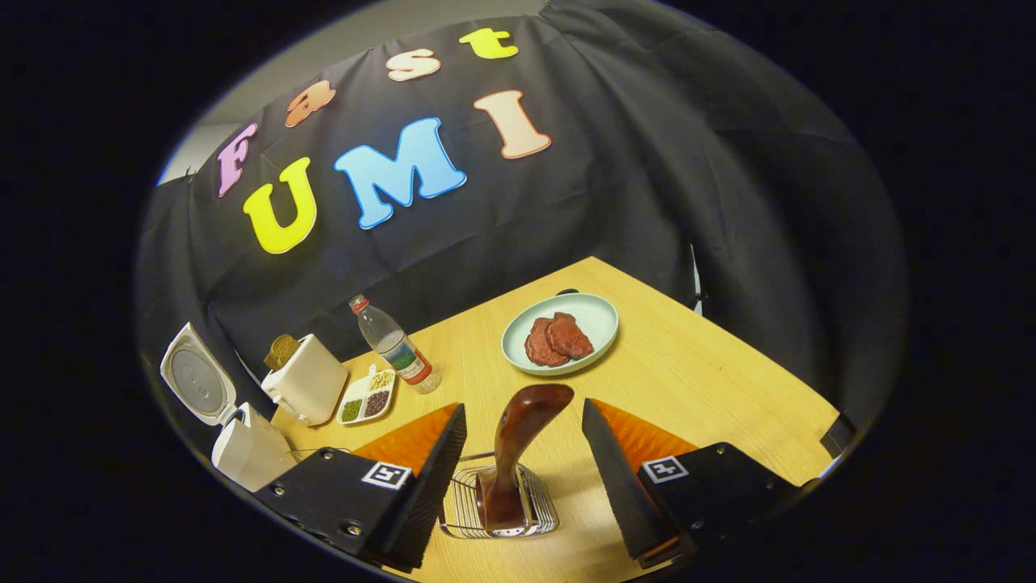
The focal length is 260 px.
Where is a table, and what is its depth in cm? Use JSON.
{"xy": [688, 380], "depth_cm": 24.9}
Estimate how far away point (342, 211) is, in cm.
64.5
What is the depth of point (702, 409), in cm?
20.5
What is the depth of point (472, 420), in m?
0.33
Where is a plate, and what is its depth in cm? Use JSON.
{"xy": [594, 312], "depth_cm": 43.8}
